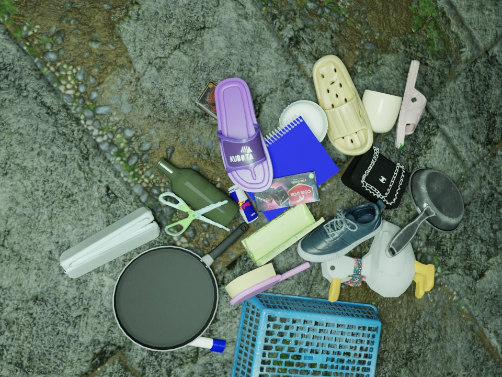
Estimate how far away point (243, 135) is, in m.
1.033
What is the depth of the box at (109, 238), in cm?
101.2
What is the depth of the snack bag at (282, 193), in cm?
113.7
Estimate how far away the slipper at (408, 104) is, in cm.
125.2
